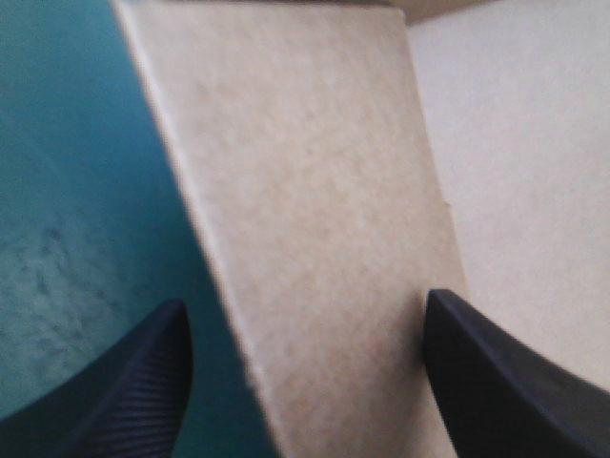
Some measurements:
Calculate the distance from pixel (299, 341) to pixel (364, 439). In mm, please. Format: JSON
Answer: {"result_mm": 31}
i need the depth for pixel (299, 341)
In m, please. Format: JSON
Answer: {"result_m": 0.087}
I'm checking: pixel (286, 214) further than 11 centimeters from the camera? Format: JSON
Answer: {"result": false}
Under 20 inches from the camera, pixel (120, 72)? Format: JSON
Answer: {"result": true}
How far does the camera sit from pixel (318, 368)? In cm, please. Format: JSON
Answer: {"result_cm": 9.1}
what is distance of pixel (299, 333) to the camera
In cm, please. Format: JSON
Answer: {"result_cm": 8.8}
